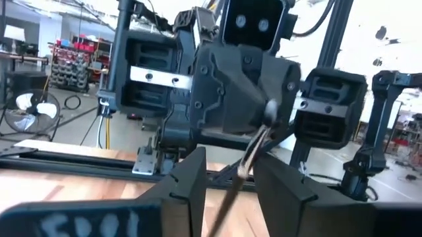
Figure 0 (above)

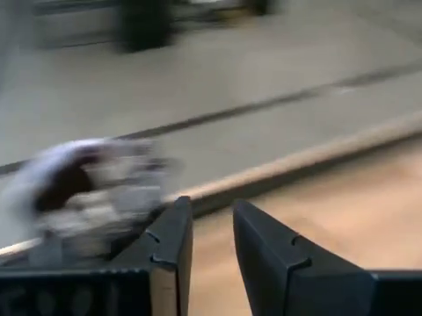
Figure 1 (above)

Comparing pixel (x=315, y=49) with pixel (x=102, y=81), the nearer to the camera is pixel (x=102, y=81).
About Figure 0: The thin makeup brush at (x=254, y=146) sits 4.0 inches from the camera.
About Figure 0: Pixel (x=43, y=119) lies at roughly 97.0 inches from the camera.
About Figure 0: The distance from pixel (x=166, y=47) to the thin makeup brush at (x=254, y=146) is 4.1 inches.
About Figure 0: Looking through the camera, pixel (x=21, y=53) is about 131.7 inches away.
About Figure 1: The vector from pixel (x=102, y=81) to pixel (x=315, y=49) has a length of 66.4 inches.
